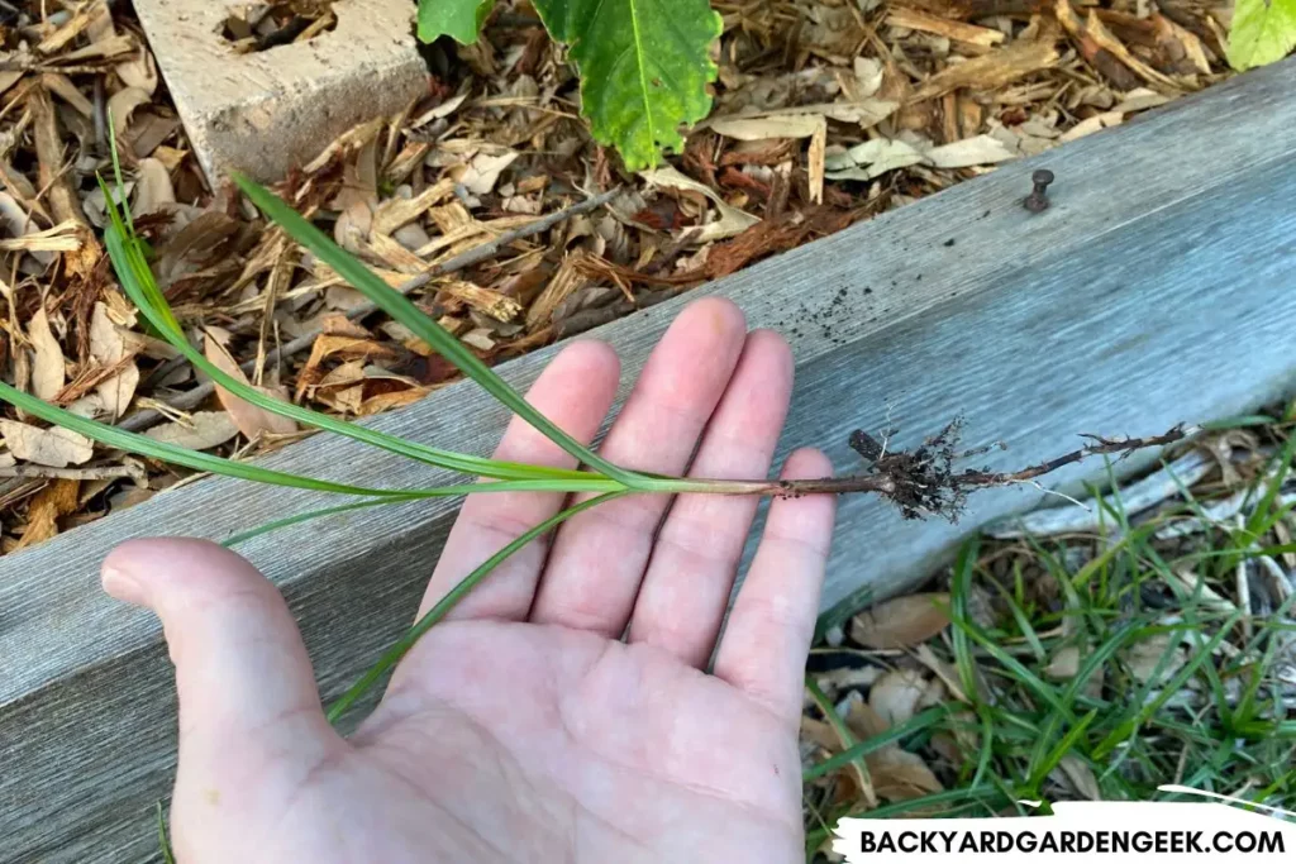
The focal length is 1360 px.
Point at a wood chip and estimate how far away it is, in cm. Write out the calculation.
Pixel: (991, 68)
Edges: (914, 94), (1057, 49)
Size in the image = sqrt((1057 - 914)^2 + (94 - 49)^2) = 150 px
Real size ≈ 5.2 cm
Distance = focal length * real size / size in the image = 1360 * 5.2 / 150 = 47.1 cm
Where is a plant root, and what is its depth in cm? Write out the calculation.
Pixel: (938, 471)
Edges: (778, 490), (1195, 432)
Size in the image = sqrt((1195 - 778)^2 + (490 - 432)^2) = 421 px
Real size ≈ 11.7 cm
Distance = focal length * real size / size in the image = 1360 * 11.7 / 421 = 37.8 cm
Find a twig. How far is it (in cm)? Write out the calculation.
Pixel: (371, 309)
Edges: (118, 425), (615, 192)
Size in the image = sqrt((615 - 118)^2 + (425 - 192)^2) = 549 px
Real size ≈ 17.0 cm
Distance = focal length * real size / size in the image = 1360 * 17.0 / 549 = 42.1 cm
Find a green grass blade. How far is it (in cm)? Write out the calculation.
Pixel: (306, 416)
Edges: (104, 240), (579, 478)
Size in the image = sqrt((579 - 104)^2 + (478 - 240)^2) = 531 px
Real size ≈ 12.3 cm
Distance = focal length * real size / size in the image = 1360 * 12.3 / 531 = 31.5 cm
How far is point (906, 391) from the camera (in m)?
0.40
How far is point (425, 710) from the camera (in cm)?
31.8
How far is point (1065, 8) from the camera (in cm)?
48.5
